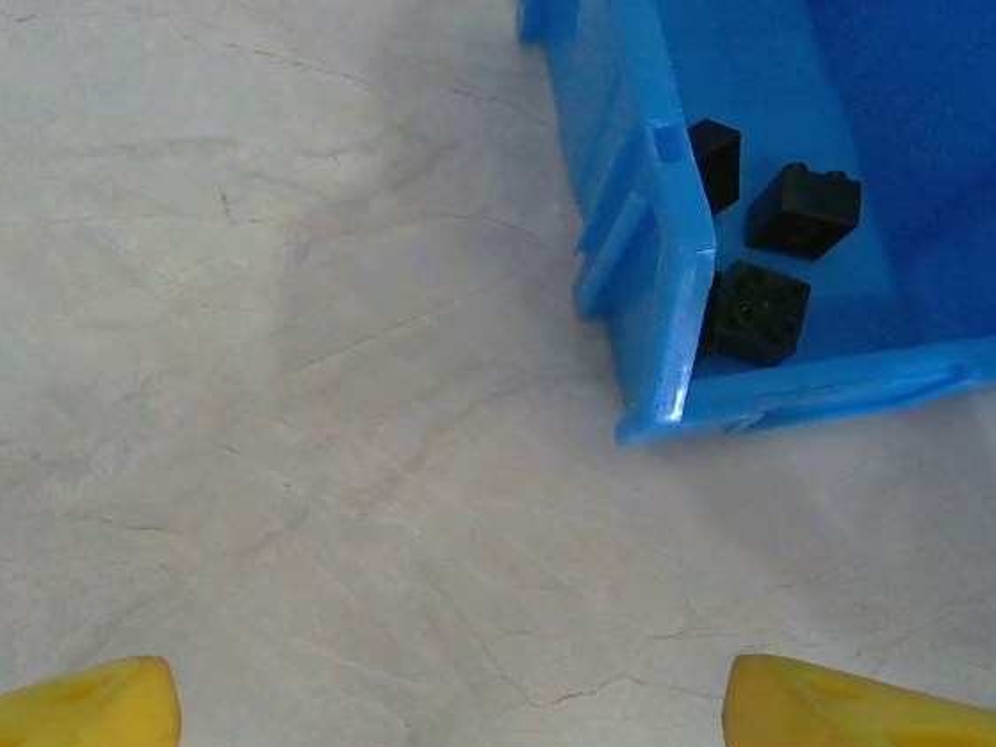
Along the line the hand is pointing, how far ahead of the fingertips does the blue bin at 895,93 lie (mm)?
around 235 millimetres
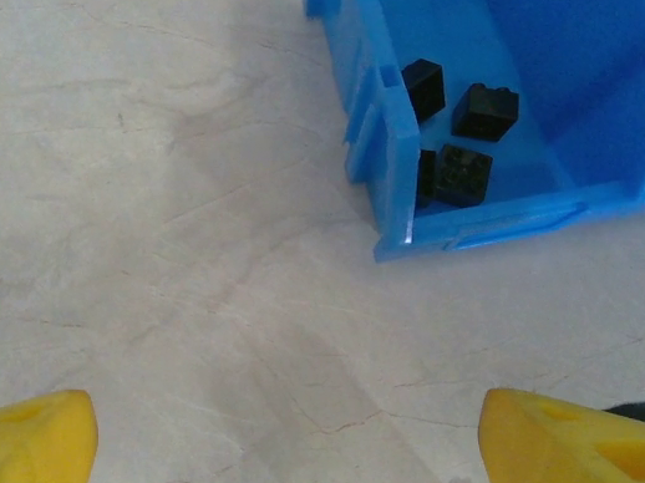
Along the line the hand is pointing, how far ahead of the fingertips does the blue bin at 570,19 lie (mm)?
around 234 millimetres
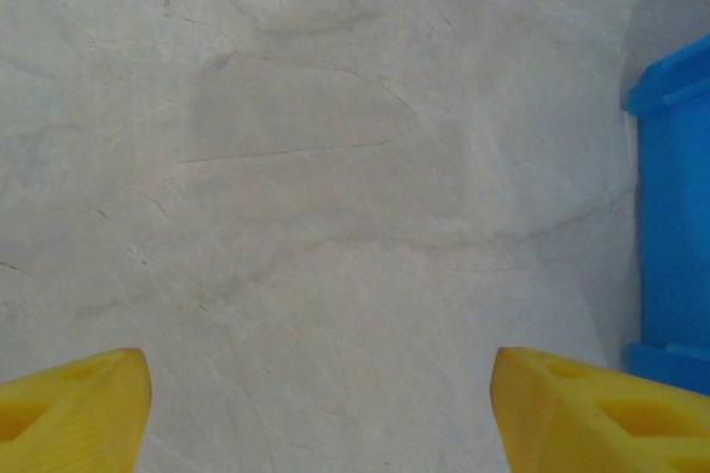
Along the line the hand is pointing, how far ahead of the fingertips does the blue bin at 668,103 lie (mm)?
around 174 millimetres
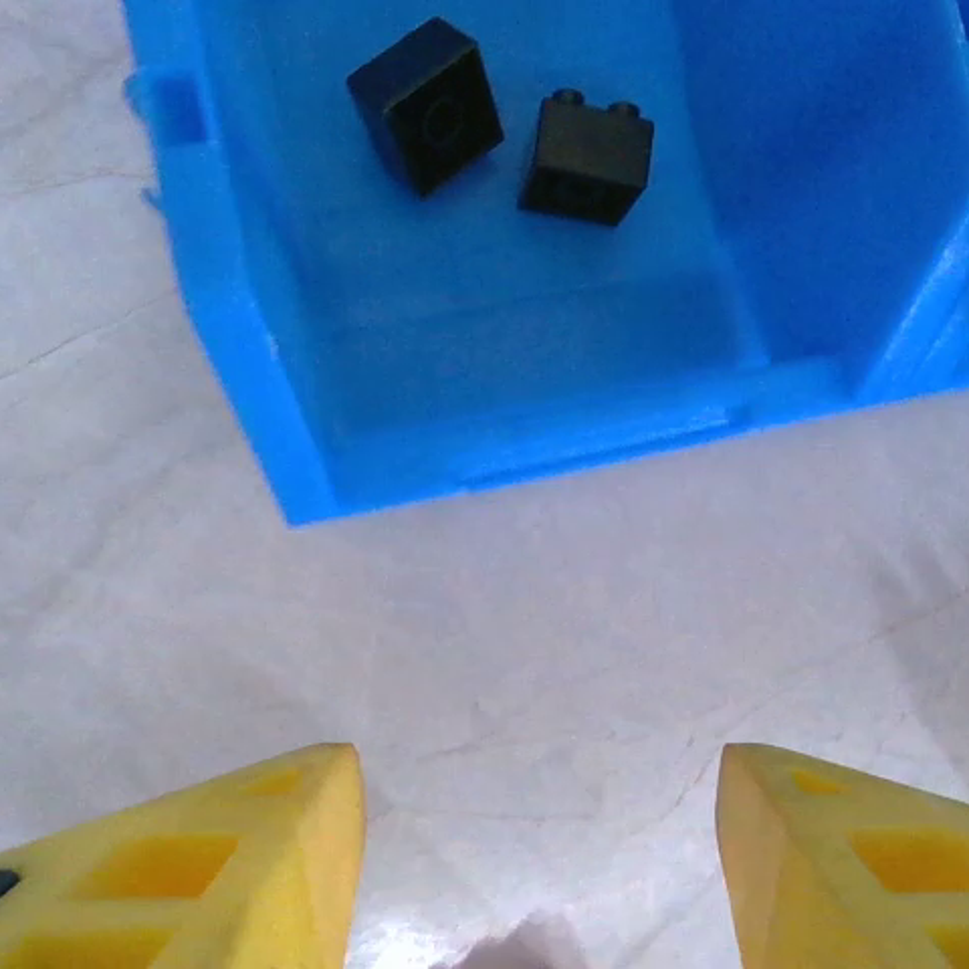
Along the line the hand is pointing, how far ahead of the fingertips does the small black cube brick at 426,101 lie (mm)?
around 162 millimetres
